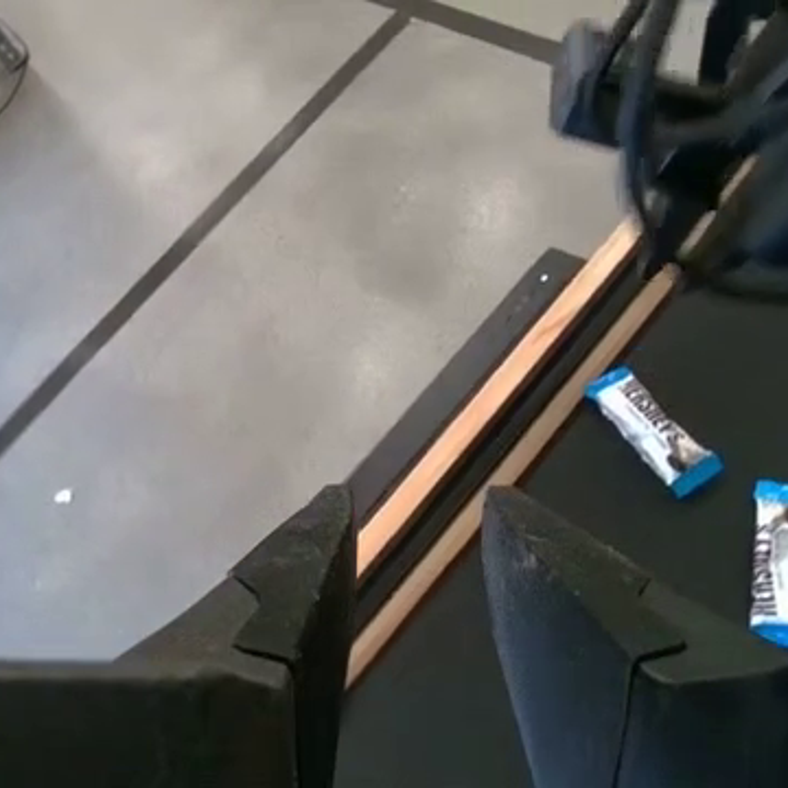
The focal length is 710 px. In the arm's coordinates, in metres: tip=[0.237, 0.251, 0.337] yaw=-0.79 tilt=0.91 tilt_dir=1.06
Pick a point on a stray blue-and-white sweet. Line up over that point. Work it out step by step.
Stray blue-and-white sweet: pixel (675, 456)
Spot straight below the gripper: (589, 720)
Offset right in the picture ~ 0.072 m
Offset up in the picture ~ 0.141 m
Picture right, in the arm's axes = (cos(yaw), sin(yaw)) = (cos(-0.79), sin(-0.79)) = (0.704, -0.710)
Picture up, in the arm's axes = (-sin(yaw), cos(yaw)) = (0.710, 0.704)
Move = offset right * picture right + offset up * picture up = 0.072 * (0.704, -0.710) + 0.141 * (0.710, 0.704) = (0.151, 0.048) m
New position = tip + move = (0.237, 0.251) + (0.151, 0.048) = (0.388, 0.299) m
Distance to move = sqrt(0.151**2 + 0.048**2) = 0.158 m
Lined up before the move (within 0.02 m)? 0.158 >= 0.02, so no
